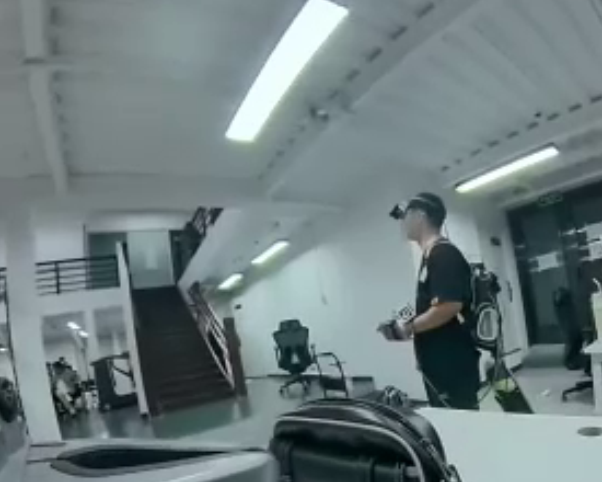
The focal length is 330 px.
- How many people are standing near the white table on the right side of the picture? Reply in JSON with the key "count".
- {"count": 1}
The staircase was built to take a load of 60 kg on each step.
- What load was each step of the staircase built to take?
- 60 kg
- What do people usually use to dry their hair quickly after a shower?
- A hair dryer
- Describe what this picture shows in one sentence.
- A person in dark clothes with a device on their head and a backpack stands in a bright indoor space with a staircase, office chairs and a black bag in the foreground.
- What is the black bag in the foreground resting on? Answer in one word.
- Table
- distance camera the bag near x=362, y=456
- The range from the camera to the bag near x=362, y=456 is 0.9 feet.
